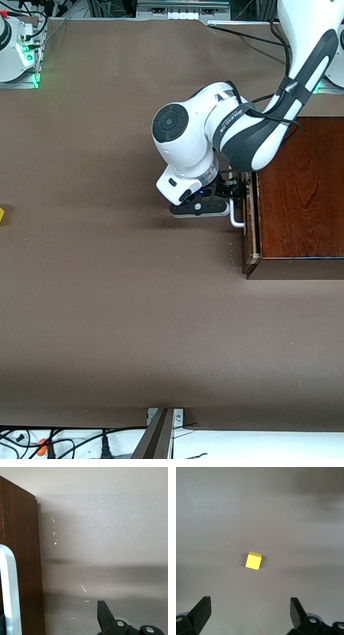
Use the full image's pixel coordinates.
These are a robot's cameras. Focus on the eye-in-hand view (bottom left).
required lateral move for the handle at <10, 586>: Left
